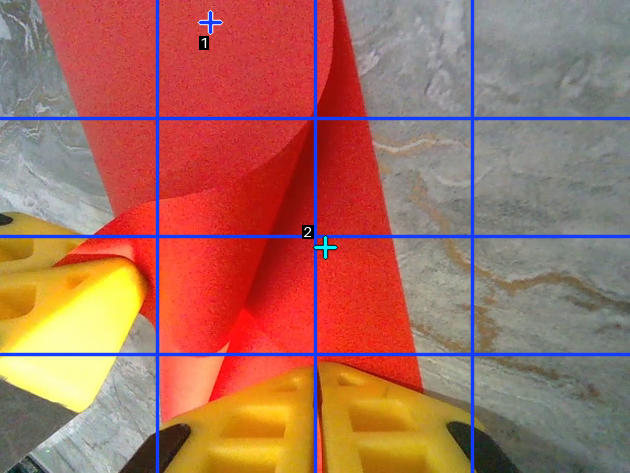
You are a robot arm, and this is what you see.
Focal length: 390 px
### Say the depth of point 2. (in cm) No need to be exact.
8

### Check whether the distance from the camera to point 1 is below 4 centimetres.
no

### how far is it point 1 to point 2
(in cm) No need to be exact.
5

